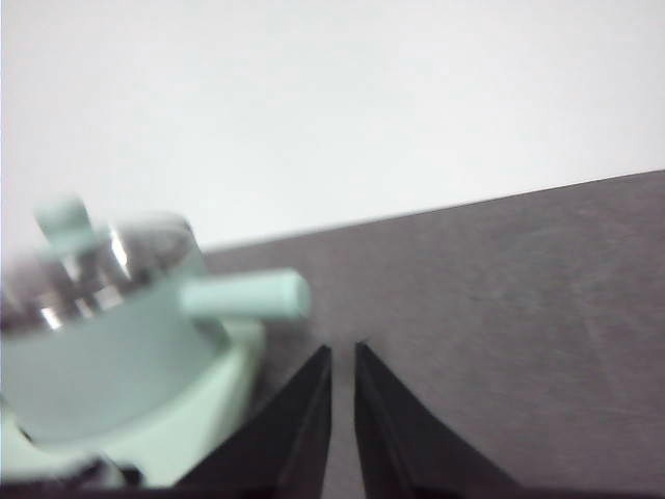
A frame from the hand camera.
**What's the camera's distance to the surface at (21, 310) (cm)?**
approximately 34.6 cm

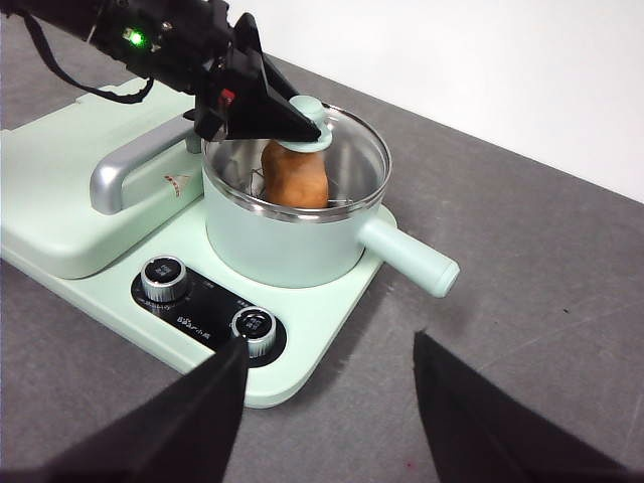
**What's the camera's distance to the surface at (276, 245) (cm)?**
approximately 35.5 cm

